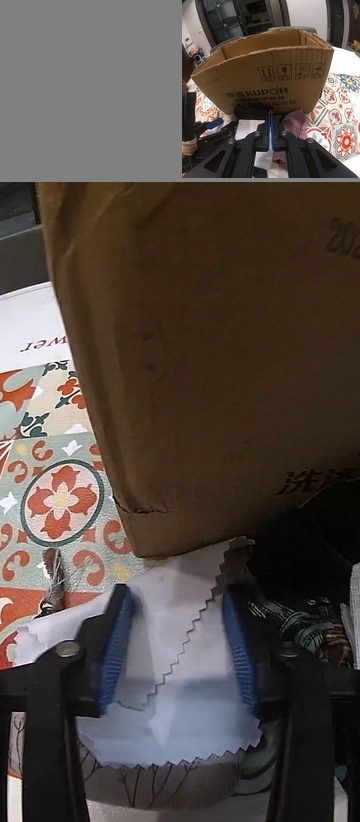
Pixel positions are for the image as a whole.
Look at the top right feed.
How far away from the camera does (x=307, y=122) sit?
169 millimetres

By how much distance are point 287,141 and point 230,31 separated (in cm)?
178.1

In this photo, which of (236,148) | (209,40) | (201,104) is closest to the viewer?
(236,148)

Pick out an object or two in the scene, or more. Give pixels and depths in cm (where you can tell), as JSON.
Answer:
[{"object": "purple fluffy cloth", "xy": [296, 123], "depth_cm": 14.8}, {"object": "brown cardboard box", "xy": [268, 76], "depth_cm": 10.3}, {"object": "white gauze cloth", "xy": [248, 127]}]

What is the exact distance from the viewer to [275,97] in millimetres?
135

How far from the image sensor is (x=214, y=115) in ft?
0.74

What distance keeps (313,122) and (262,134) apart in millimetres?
139

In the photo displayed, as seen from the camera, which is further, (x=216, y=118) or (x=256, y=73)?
(x=216, y=118)

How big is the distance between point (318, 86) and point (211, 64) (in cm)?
23.1

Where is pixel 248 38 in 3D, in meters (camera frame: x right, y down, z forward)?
(-0.058, -0.134, 0.190)

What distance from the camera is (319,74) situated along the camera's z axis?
9.6 cm

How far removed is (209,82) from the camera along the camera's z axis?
11.1 cm

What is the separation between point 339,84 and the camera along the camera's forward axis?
216 millimetres

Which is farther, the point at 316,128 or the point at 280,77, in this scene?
the point at 316,128

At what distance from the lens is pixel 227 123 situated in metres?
0.20

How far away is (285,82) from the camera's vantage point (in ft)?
0.36

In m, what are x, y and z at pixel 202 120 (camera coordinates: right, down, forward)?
(-0.247, 0.111, 0.216)

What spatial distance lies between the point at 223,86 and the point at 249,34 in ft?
11.66
